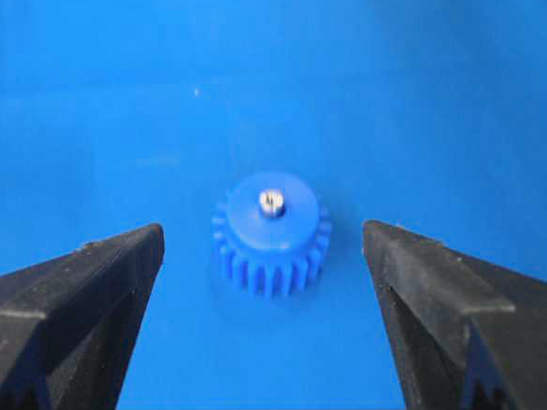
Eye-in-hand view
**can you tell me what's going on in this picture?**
a blue toothed wheel with a small pale spot at its center sits on a blue surface, with two dark gripper fingers reaching in from the lower corners.

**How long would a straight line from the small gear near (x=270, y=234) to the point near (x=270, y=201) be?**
18 mm

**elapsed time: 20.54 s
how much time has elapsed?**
20.54 seconds

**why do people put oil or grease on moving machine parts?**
it cuts down friction so the parts wear less and run cooler.

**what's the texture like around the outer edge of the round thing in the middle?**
ridged, with teeth all around

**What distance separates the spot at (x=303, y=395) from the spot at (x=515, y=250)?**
152 mm

